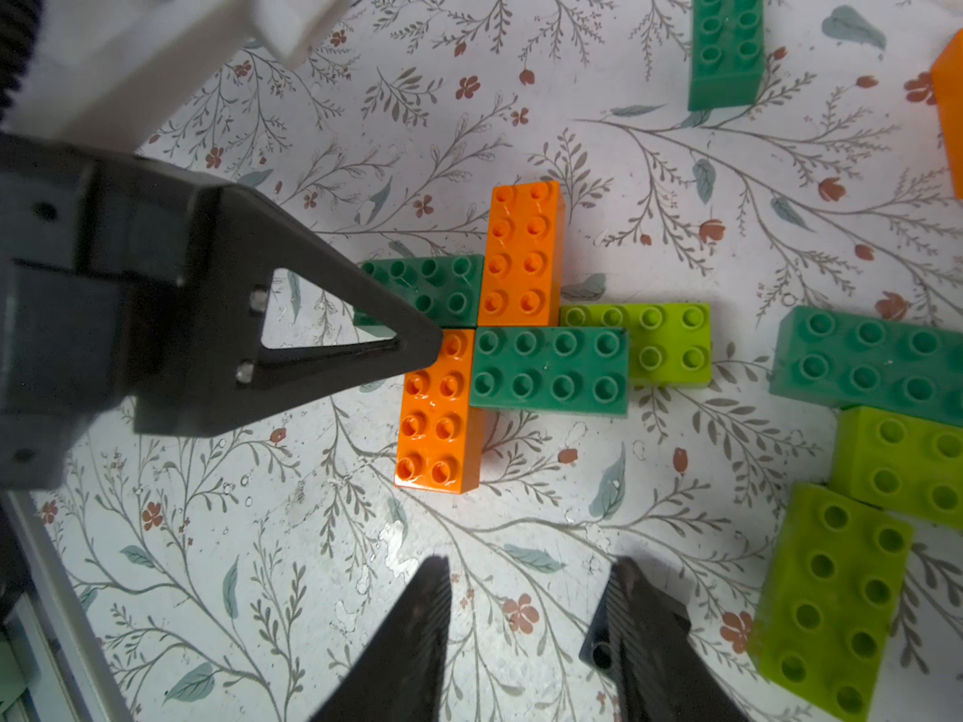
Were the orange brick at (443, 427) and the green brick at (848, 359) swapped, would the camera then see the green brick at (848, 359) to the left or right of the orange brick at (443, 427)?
left
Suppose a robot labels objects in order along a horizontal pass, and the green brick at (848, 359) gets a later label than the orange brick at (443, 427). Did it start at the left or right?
left
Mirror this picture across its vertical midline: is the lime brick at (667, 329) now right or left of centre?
left
